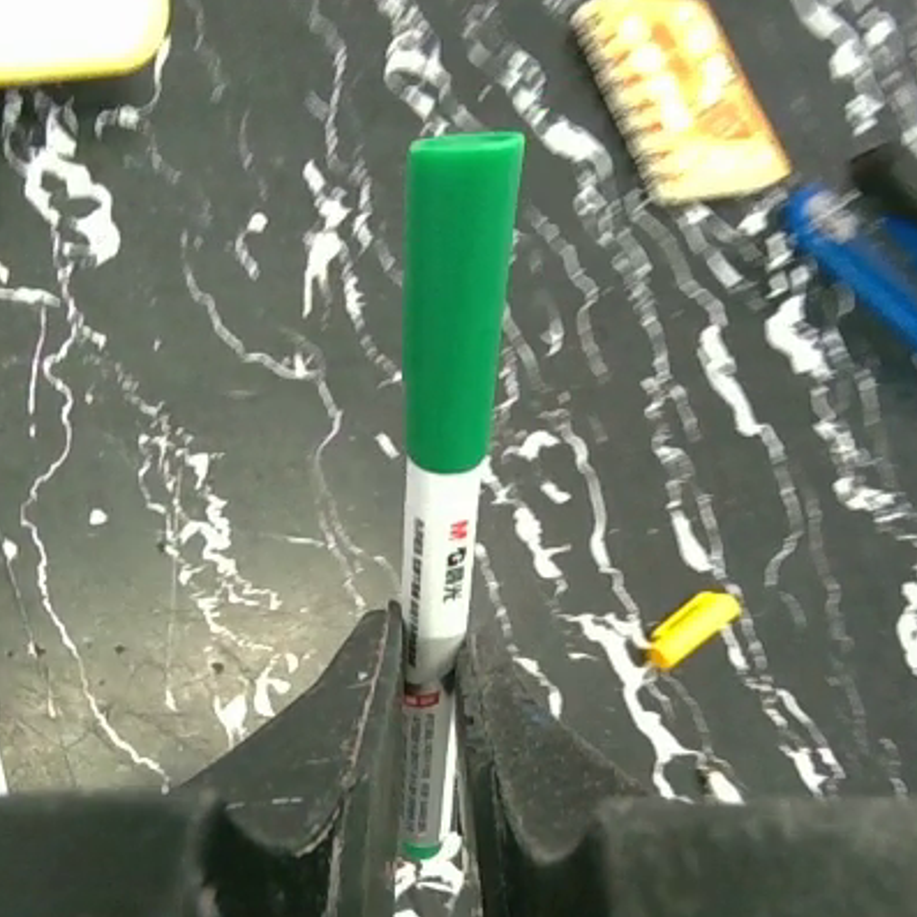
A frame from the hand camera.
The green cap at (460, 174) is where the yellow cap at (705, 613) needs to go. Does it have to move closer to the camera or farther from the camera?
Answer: Closer.
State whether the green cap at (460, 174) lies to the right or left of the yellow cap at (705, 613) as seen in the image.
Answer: Left.
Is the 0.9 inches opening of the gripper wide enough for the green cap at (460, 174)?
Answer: Yes.
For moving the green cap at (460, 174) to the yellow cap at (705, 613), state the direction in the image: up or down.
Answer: Down.
